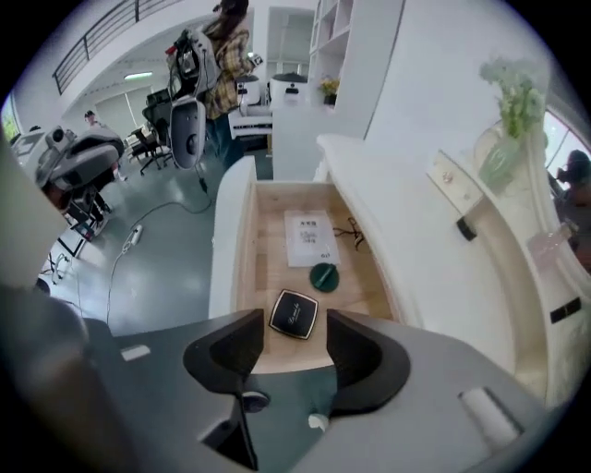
Point <298, 241> has a depth from the camera of 28.2 centimetres.
The z-distance from the camera to the drawer at pixel <267, 241> is 27.8 centimetres.
The camera sees point <280, 234> at a depth of 28.8 centimetres.
The camera is separated from point <404, 175> by 26.4 centimetres.
In camera coordinates, point <183, 344> has a depth of 4.5 centimetres.
The Euclidean distance from the drawer at pixel <267, 241> to point <312, 165> measures 89.0 centimetres.
Point <280, 234> and point <294, 251> sit about 4.8 centimetres from each other.
